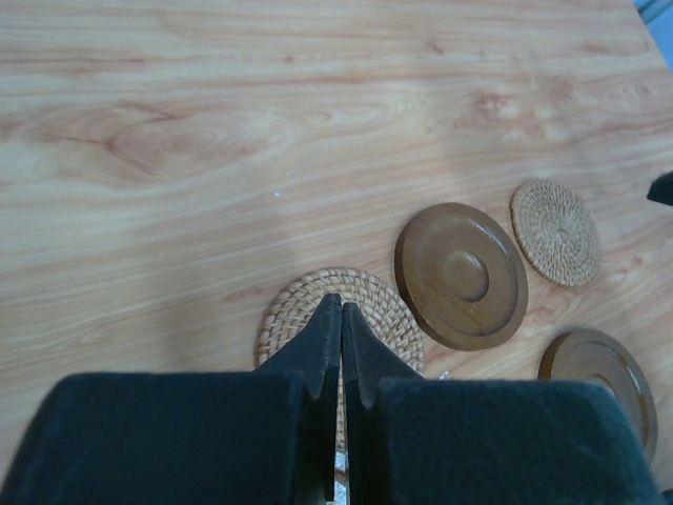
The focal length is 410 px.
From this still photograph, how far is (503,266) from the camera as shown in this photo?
0.312 m

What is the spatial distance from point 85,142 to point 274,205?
0.372 ft

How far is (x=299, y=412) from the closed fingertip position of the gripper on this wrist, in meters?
0.107

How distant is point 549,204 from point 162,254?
316 millimetres

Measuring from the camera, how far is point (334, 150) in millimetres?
297

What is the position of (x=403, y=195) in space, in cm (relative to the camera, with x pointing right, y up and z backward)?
(4.5, 4.6, -30.8)

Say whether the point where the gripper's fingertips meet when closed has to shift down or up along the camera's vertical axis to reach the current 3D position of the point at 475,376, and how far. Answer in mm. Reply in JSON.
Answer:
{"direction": "down", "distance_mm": 64}

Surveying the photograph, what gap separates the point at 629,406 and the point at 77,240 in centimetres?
39.7

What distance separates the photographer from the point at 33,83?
9.13 inches

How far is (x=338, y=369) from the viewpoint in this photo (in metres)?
0.085

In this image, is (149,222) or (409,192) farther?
(409,192)

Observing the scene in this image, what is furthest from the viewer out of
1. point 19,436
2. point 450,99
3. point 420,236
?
point 450,99

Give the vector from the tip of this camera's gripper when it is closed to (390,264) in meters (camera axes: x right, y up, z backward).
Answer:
(0.034, 0.013, -0.136)

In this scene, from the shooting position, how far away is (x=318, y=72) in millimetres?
314

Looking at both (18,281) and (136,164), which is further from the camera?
(136,164)

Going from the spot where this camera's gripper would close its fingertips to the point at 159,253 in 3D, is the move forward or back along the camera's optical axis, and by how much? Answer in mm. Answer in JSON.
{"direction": "forward", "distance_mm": 81}

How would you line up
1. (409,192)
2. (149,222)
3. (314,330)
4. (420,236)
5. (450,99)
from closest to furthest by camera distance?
1. (314,330)
2. (149,222)
3. (420,236)
4. (409,192)
5. (450,99)

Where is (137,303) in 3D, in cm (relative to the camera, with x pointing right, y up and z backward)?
(-11.0, -2.5, -21.8)

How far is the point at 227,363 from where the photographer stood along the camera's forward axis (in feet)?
0.738

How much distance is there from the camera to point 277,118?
28.7 centimetres

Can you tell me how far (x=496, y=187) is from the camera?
349 millimetres

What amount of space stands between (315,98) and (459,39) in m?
0.183

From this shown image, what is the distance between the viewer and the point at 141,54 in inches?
10.35

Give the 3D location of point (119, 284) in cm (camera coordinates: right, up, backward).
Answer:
(-11.9, -1.5, -21.7)

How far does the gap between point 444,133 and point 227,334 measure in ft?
0.786

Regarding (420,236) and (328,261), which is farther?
(420,236)

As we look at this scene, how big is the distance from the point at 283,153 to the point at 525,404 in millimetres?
266
